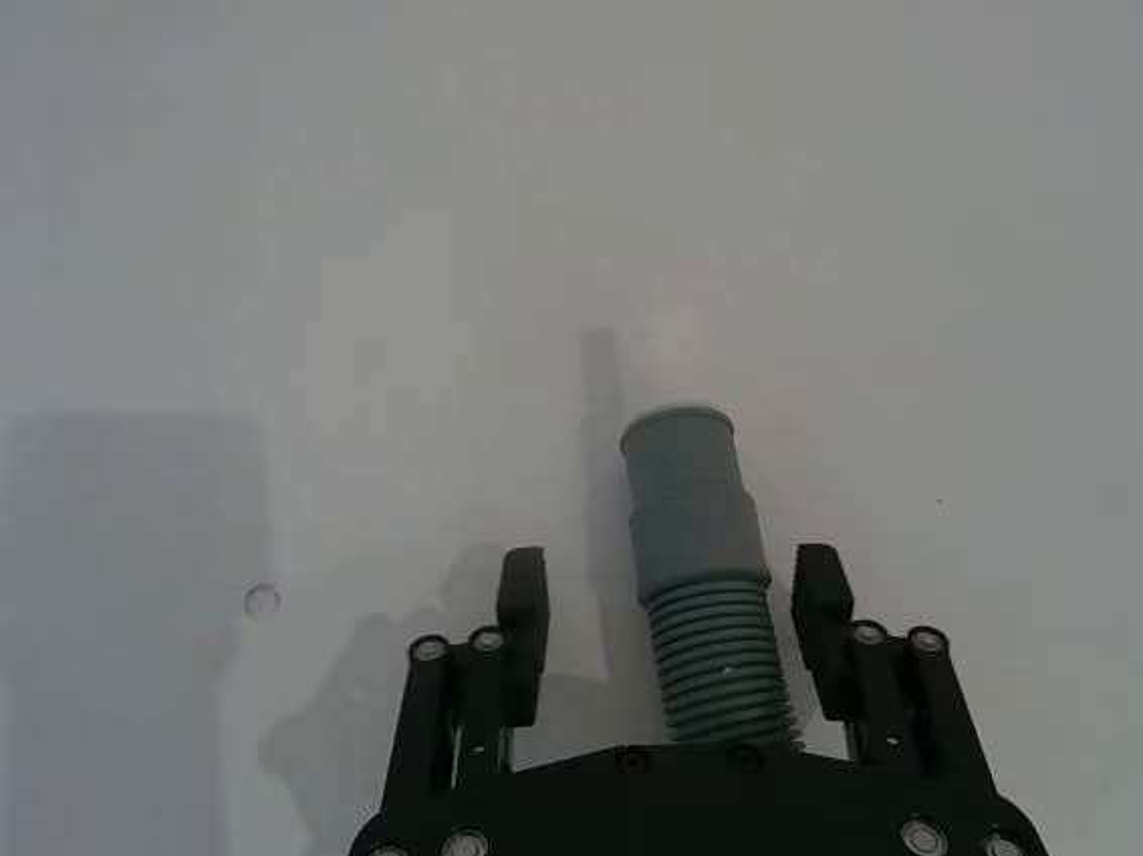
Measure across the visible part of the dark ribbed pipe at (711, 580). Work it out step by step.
Real size ≈ 2.7 cm
Edge pixels: (637, 594), (768, 570)
Size in pixels = √((768 − 637)² + (594 − 570)²) = 133 px
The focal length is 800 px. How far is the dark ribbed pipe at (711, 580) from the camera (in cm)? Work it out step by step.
Distance from the camera = focal length × real size / size in pixels = 800 × 2.7 / 133 = 16.2 cm
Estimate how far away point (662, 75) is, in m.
0.225
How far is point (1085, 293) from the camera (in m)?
0.213
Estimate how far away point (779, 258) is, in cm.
20.5
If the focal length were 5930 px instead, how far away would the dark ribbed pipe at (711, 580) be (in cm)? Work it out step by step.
Distance from the camera = focal length × real size / size in pixels = 5930 × 2.7 / 133 = 120.4 cm
